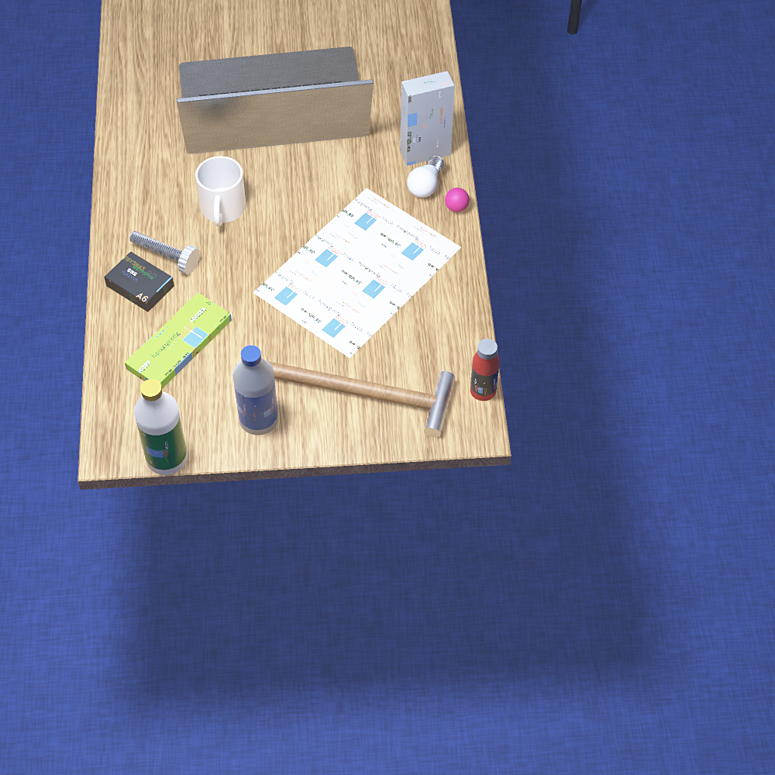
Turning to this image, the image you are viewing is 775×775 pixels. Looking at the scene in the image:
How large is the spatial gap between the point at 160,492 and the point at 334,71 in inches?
39.54

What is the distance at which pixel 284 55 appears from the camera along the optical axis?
9.279ft

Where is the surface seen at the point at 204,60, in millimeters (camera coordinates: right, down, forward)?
(-339, -607, 2820)

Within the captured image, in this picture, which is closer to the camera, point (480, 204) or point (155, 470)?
point (155, 470)

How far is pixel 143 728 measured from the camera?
2963 mm

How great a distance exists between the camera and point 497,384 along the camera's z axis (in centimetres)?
240.6

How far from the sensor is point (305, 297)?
8.301 ft

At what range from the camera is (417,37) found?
287.3cm

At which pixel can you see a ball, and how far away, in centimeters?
[456, 199], 260.0 centimeters

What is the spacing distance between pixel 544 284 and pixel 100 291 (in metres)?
1.343

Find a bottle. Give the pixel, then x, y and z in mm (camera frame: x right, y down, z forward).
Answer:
[160,429], at (-334, 62, 2232)

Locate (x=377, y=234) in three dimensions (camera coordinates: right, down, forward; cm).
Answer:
(-1.8, -26.3, 260.6)

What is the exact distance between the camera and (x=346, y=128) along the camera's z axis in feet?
8.818

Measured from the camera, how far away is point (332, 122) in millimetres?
2655

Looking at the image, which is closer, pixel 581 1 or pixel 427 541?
pixel 427 541

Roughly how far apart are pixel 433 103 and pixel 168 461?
2.540 feet

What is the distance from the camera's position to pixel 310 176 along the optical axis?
2.679m

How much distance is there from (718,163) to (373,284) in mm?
1552
